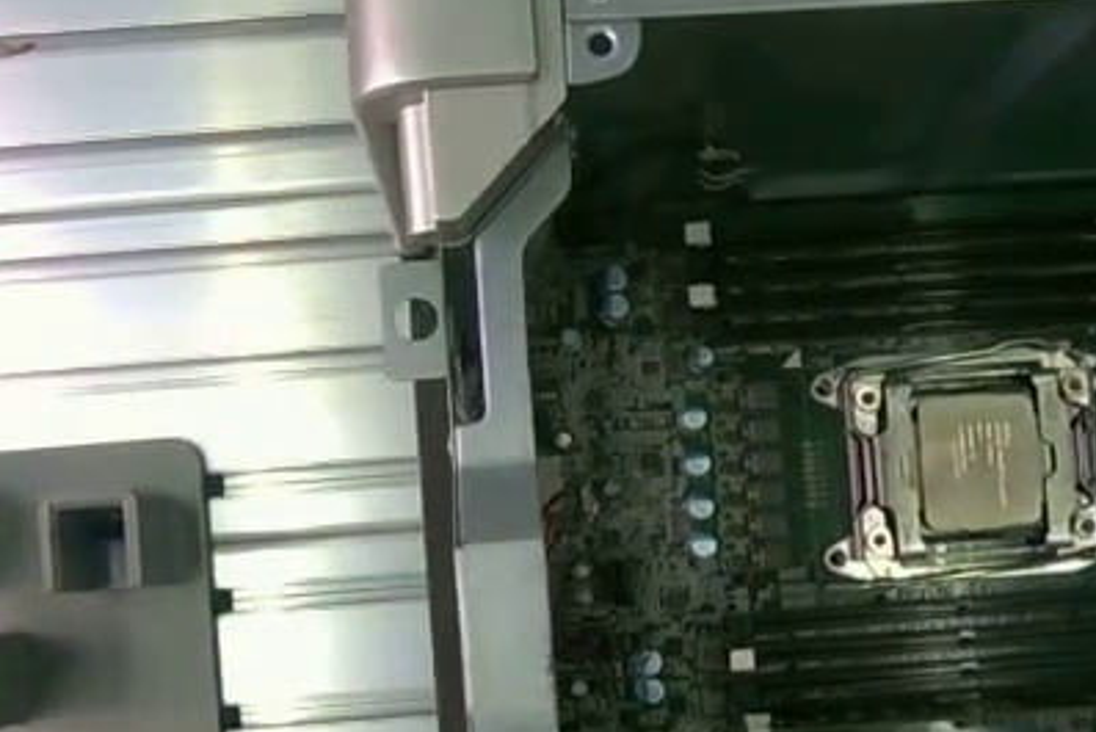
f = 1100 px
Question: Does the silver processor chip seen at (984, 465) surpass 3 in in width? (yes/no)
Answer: No.

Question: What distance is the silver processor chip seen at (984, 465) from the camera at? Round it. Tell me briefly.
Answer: The silver processor chip seen at (984, 465) sits 14 in from the camera.

